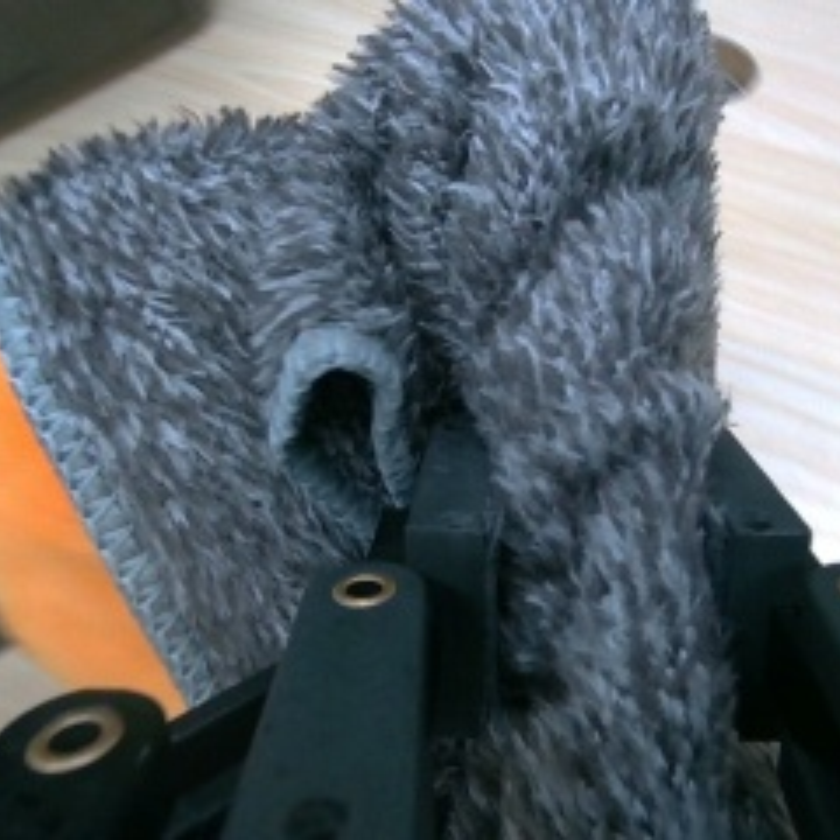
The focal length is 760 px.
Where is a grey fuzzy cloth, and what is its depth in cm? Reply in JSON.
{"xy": [281, 281], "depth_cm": 9.0}
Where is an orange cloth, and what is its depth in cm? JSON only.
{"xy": [8, 547], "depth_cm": 11.4}
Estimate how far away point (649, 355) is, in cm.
8.2
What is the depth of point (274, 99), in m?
0.306
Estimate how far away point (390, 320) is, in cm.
8.9
